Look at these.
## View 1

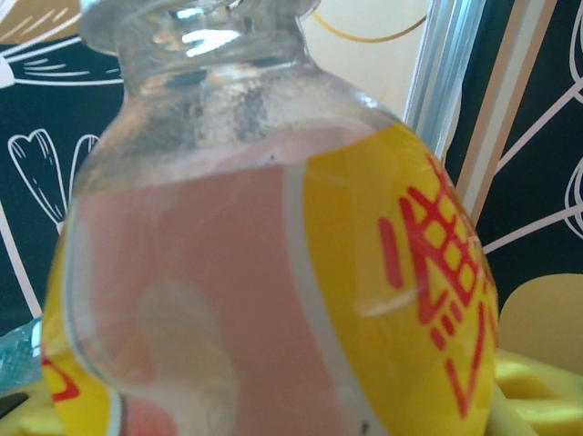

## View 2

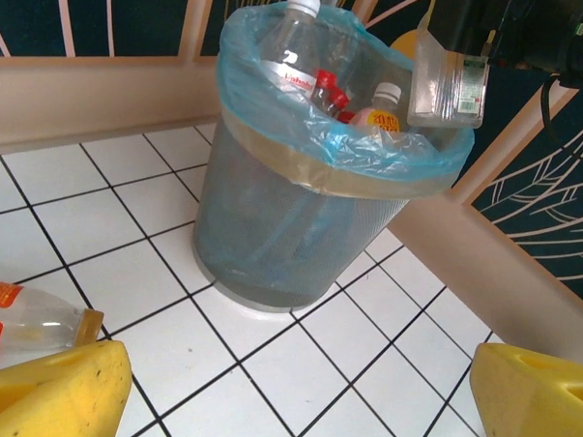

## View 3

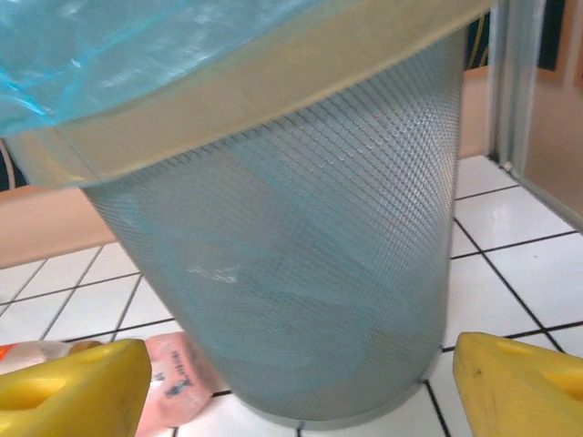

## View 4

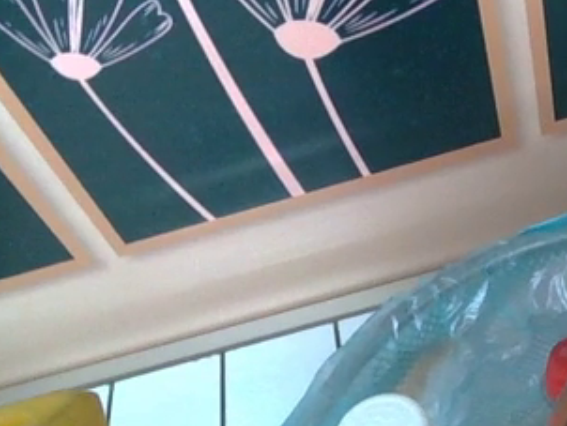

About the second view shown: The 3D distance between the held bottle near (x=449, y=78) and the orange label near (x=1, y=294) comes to 42.8 cm.
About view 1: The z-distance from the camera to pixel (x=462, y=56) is 39.1 cm.
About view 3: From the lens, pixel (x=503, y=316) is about 29.6 cm away.
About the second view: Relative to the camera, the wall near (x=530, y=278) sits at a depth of 62.6 cm.
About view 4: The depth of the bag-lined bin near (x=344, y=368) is 27.4 cm.
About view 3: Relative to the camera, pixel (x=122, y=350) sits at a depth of 8.2 cm.
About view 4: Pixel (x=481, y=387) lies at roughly 28.6 cm from the camera.
